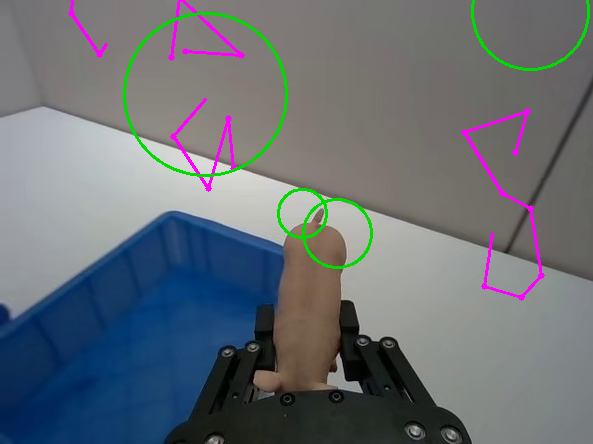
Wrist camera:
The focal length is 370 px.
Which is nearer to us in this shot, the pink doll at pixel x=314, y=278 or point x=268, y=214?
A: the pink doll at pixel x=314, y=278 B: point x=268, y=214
A
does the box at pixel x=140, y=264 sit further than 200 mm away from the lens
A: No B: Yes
B
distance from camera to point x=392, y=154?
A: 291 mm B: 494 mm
B
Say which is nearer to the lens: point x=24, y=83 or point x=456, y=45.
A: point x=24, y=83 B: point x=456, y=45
B
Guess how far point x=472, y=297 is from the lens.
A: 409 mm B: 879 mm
A
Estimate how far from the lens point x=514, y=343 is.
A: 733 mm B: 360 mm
B
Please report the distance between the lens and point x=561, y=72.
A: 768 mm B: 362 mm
B
